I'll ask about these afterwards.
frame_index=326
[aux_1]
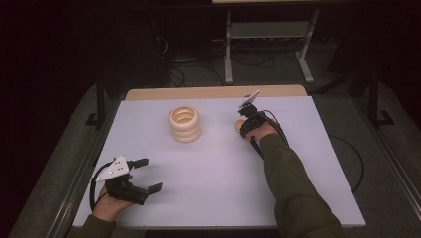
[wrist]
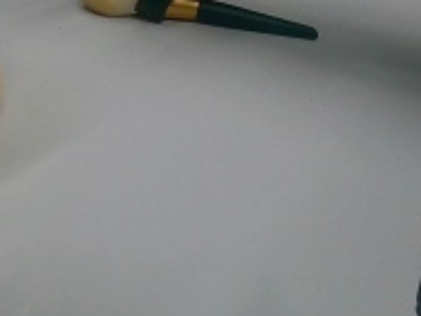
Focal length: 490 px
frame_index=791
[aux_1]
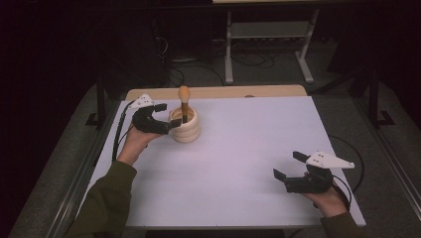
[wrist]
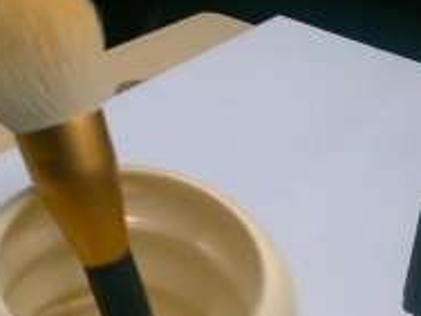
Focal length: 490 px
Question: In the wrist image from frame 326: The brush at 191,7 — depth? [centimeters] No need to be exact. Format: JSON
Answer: {"answer_cm": 40}

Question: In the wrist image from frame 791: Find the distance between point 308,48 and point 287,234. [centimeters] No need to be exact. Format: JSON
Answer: {"answer_cm": 30}

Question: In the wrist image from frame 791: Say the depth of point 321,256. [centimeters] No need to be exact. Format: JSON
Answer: {"answer_cm": 30}

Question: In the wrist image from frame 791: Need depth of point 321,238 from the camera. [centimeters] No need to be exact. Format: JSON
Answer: {"answer_cm": 31}

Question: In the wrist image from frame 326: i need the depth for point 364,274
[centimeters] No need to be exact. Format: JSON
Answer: {"answer_cm": 22}

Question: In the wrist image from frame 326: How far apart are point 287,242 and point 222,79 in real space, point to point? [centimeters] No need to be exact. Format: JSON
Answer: {"answer_cm": 15}

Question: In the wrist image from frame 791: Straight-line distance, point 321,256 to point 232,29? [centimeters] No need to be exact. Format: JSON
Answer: {"answer_cm": 39}

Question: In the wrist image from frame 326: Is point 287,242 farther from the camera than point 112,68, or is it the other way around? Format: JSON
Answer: {"answer": "point 112,68"}

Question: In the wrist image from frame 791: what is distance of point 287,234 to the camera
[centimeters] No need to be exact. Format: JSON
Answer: {"answer_cm": 31}

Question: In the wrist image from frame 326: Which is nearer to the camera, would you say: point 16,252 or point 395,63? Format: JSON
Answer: {"answer": "point 16,252"}

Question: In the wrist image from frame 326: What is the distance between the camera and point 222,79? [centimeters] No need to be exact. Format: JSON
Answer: {"answer_cm": 34}

